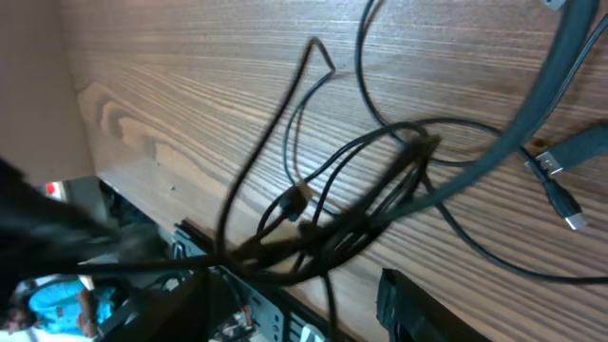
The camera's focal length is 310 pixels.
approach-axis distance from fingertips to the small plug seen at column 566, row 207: 7.5 cm
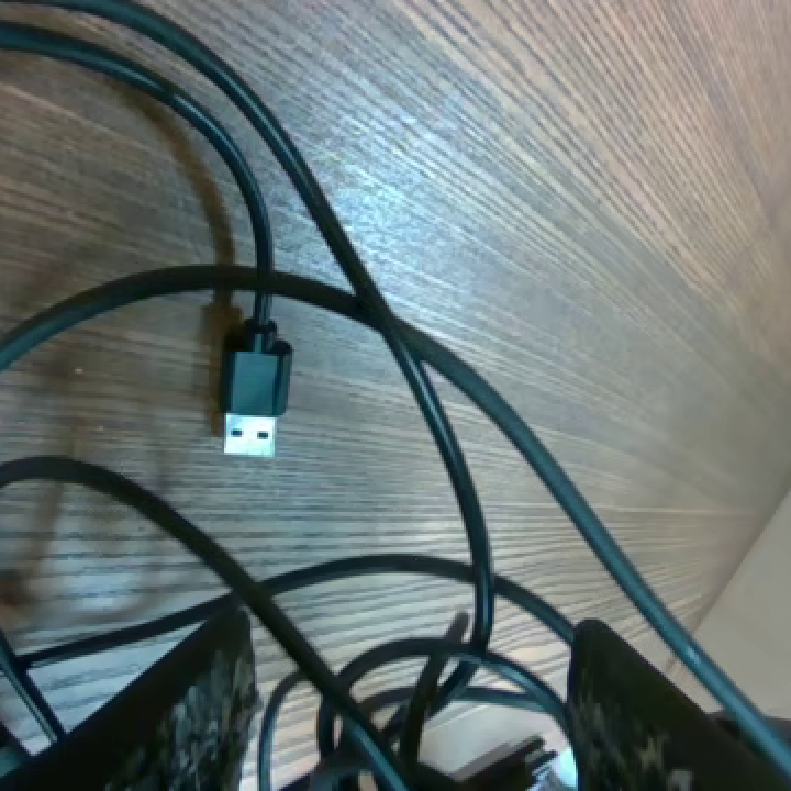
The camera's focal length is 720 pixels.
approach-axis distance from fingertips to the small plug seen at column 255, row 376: 7.3 cm
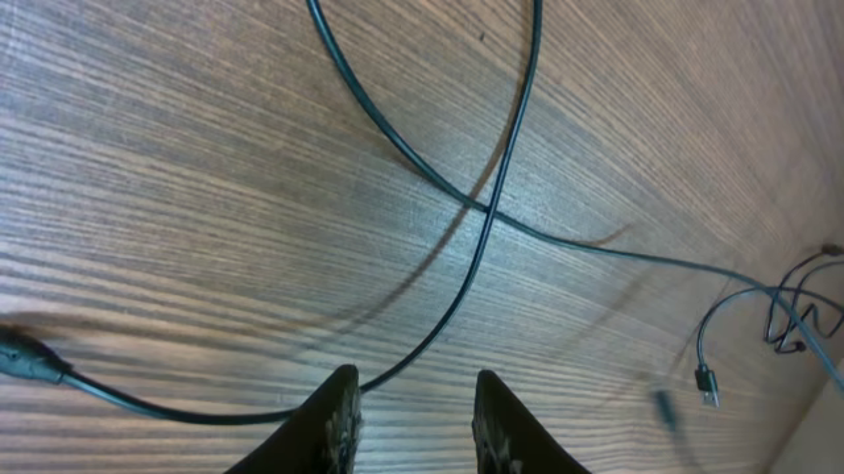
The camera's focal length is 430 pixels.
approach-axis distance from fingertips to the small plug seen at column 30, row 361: 2.7 cm
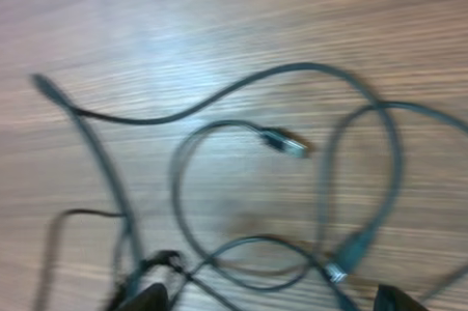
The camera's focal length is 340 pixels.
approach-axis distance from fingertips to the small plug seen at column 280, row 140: 15.0 cm
